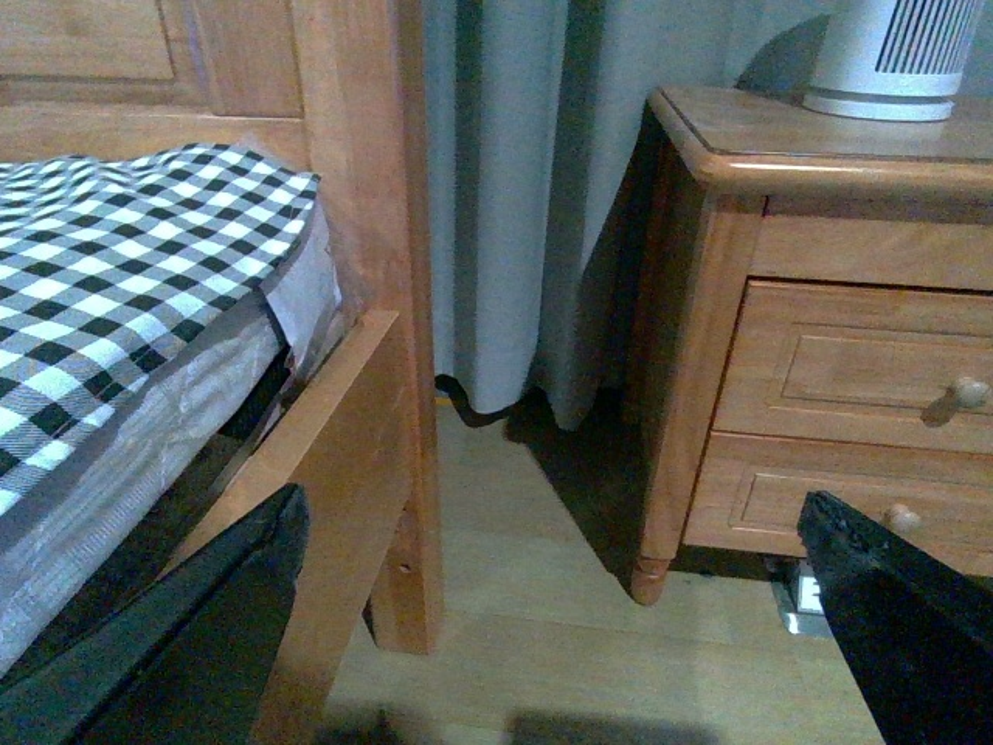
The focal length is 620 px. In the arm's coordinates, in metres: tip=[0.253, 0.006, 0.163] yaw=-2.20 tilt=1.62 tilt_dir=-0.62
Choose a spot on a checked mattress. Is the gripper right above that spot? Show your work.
Checked mattress: pixel (124, 264)
Going straight down, the gripper lands: below the image
Gap right in the image ≈ -0.160 m
Gap up in the image ≈ 0.162 m
Image right, in the arm's axes = (cos(yaw), sin(yaw)) = (cos(-2.20), sin(-2.20)) = (-0.589, -0.808)
Image up, in the arm's axes = (-sin(yaw), cos(yaw)) = (0.808, -0.589)
Move = gap right · image right + gap up · image up = -0.160 · (-0.589, -0.808) + 0.162 · (0.808, -0.589) = (0.225, 0.034) m
New position = tip + move = (0.253, 0.006) + (0.225, 0.034) = (0.478, 0.040) m
Distance to move = √(0.225² + 0.034²) = 0.228 m
Lined up (within 0.02 m)? 0.228 ≥ 0.02, so no
